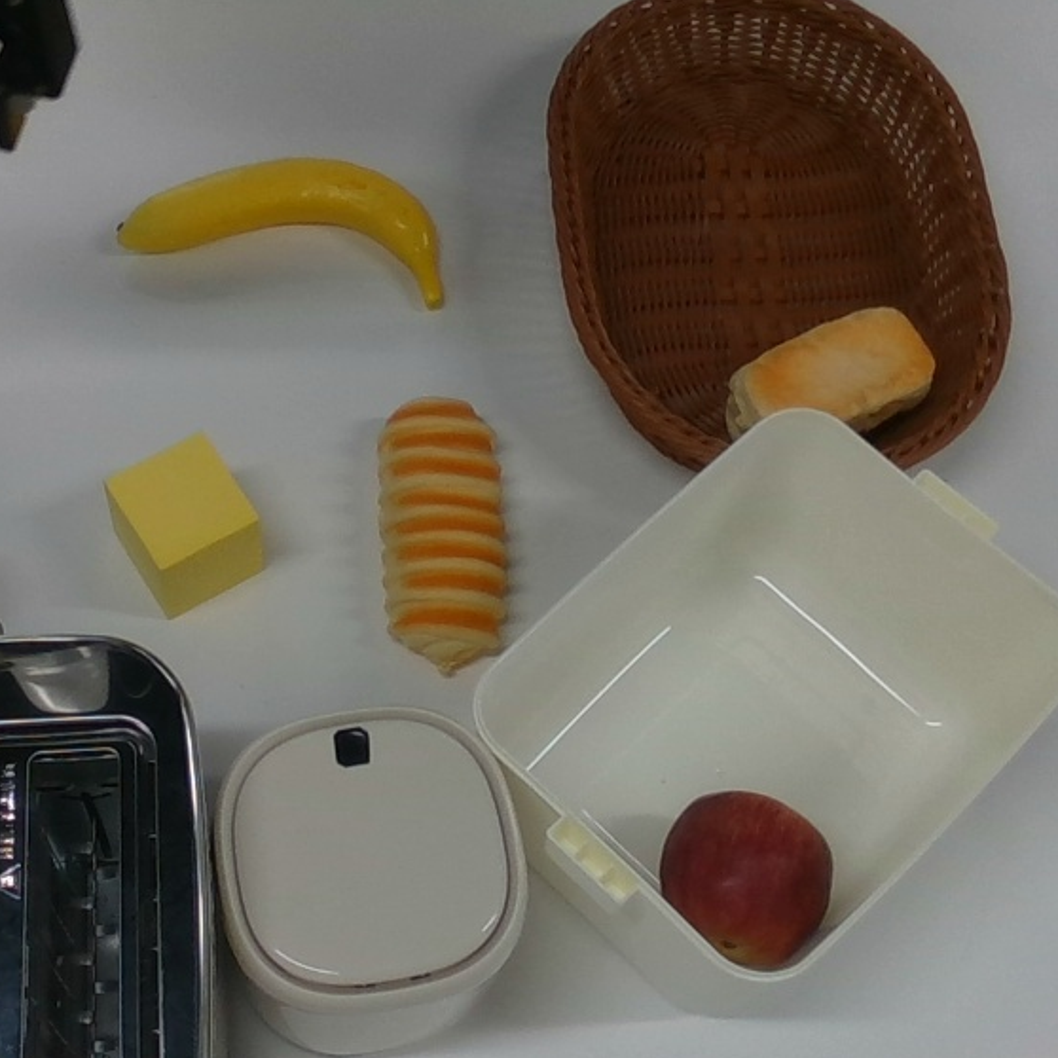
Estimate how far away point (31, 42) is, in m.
0.645
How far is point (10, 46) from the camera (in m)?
0.674
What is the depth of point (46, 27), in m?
0.646
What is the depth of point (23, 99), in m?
0.694
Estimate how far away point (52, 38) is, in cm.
66.9
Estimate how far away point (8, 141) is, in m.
0.709
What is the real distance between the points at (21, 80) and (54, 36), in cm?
2.2
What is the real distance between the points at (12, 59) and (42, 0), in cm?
4.1
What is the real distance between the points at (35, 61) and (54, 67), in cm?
0.9
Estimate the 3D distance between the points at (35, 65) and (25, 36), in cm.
1.5
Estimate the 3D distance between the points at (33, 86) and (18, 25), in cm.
3.3
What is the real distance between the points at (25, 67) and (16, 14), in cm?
2.8
